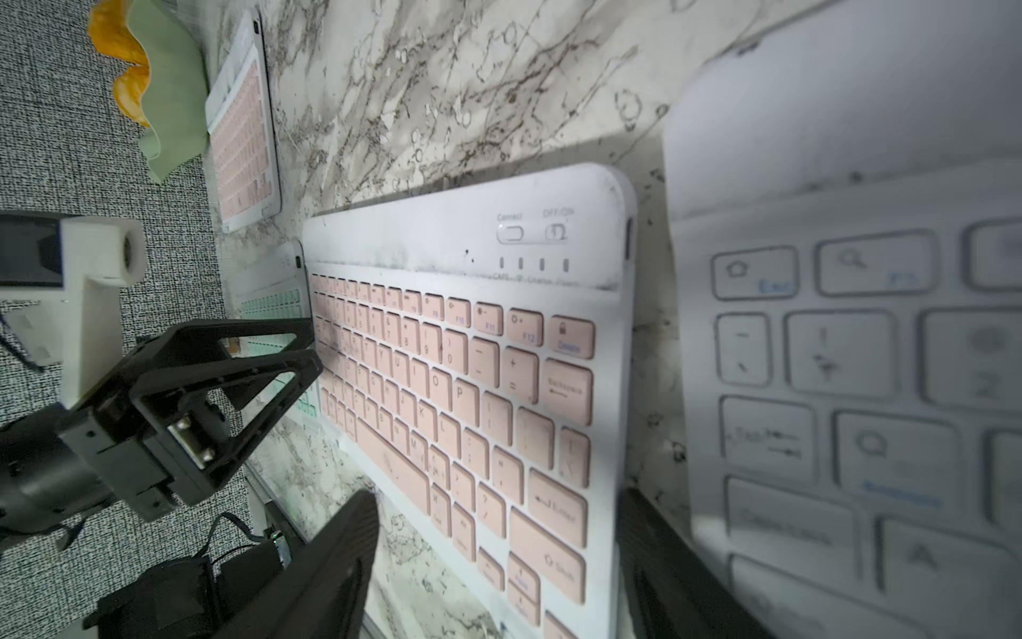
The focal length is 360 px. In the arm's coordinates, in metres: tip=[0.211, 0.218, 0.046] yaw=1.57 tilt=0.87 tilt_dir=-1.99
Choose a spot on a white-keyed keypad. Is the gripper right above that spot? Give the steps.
White-keyed keypad: pixel (743, 336)
Spot straight below the gripper: (545, 484)
Error right in the image ≈ 0.043 m
Error up in the image ≈ 0.048 m
Image right, in the arm's axes = (cos(yaw), sin(yaw)) = (cos(1.57), sin(1.57)) = (0.001, 1.000)
Image up, in the arm's axes = (-sin(yaw), cos(yaw)) = (-1.000, 0.001)
Move = error right · image right + error up · image up = 0.043 · (0.001, 1.000) + 0.048 · (-1.000, 0.001) = (-0.048, 0.043) m
New position = tip + move = (0.211, 0.218) + (-0.048, 0.043) = (0.163, 0.261) m
Length of the move = √((-0.048)² + 0.043²) = 0.064 m
Lined up (within 0.02 m)? 0.064 ≥ 0.02, so no
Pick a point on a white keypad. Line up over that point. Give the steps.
White keypad: pixel (839, 344)
Spot straight below the gripper: (545, 484)
Error right in the image ≈ 0.058 m
Error up in the image ≈ 0.049 m
Image right, in the arm's axes = (cos(yaw), sin(yaw)) = (cos(1.57), sin(1.57)) = (0.001, 1.000)
Image up, in the arm's axes = (-sin(yaw), cos(yaw)) = (-1.000, 0.001)
Move = error right · image right + error up · image up = 0.058 · (0.001, 1.000) + 0.049 · (-1.000, 0.001) = (-0.049, 0.058) m
New position = tip + move = (0.211, 0.218) + (-0.049, 0.058) = (0.162, 0.276) m
Length of the move = √((-0.049)² + 0.058²) = 0.076 m
Lined up to begin with (within 0.02 m)? 0.076 ≥ 0.02, so no
